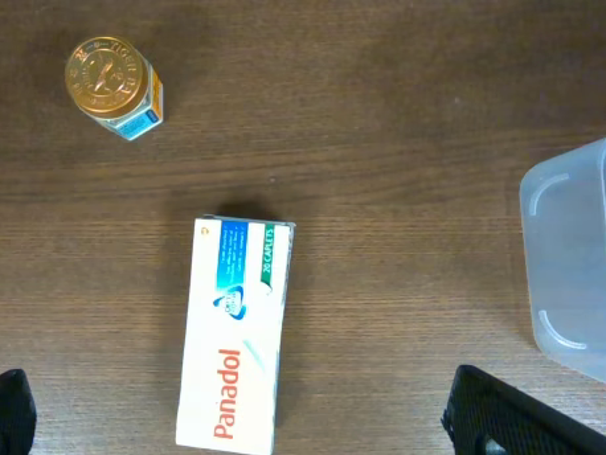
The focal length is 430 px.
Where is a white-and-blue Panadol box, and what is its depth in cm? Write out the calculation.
Pixel: (241, 246)
Opposite edges: (222, 450), (245, 220)
Apparent size = sqrt((245 - 222)^2 + (450 - 220)^2) = 231 px
Physical size ≈ 12.0 cm
Depth = focal length * physical size / apparent size = 430 * 12.0 / 231 = 22.3 cm
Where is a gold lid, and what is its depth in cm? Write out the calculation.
Pixel: (106, 73)
Opposite edges: (88, 40), (125, 113)
Apparent size = sqrt((125 - 88)^2 + (113 - 40)^2) = 82 px
Physical size ≈ 3.9 cm
Depth = focal length * physical size / apparent size = 430 * 3.9 / 82 = 20.5 cm
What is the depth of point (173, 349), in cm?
25.3
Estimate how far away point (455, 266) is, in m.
0.247
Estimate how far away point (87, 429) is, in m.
0.253
